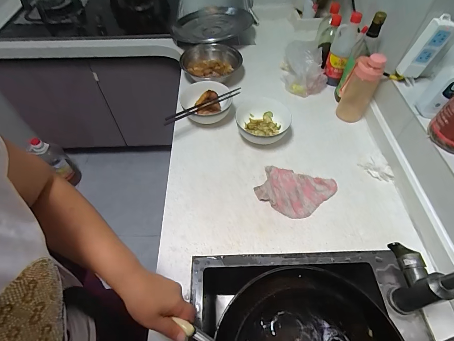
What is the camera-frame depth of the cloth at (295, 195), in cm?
62.6
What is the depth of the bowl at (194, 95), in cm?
76.3
